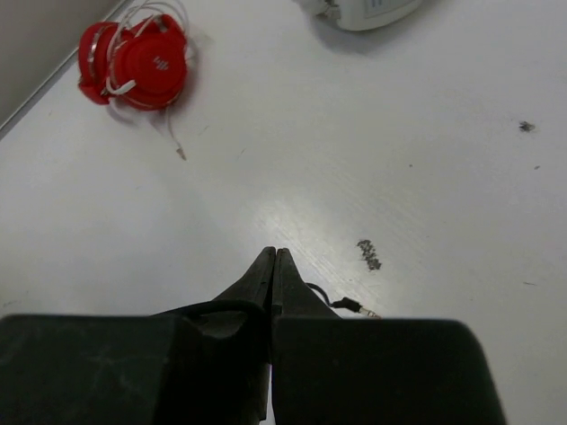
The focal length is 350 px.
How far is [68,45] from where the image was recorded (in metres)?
0.609

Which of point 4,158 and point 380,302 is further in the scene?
point 4,158

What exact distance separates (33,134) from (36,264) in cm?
21.6

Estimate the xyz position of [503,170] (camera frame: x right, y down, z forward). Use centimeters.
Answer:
(17.9, -3.4, 28.1)

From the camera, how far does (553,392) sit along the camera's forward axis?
226 millimetres

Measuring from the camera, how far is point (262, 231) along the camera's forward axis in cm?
34.0

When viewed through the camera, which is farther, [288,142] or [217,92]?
[217,92]

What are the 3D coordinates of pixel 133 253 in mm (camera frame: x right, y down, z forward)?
(-163, 45, 386)

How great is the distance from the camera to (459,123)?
0.307 m

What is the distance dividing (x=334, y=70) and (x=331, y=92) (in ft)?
0.094

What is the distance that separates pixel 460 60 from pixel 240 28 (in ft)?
0.879

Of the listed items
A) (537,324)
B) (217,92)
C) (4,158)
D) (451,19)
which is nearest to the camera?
(537,324)

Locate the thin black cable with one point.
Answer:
(324, 296)

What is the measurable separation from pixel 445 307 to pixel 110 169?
40.3 cm

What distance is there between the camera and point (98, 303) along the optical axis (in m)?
0.380

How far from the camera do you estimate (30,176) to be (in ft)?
1.627

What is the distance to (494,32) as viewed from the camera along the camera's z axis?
32.3 cm

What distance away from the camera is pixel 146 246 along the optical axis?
0.382m
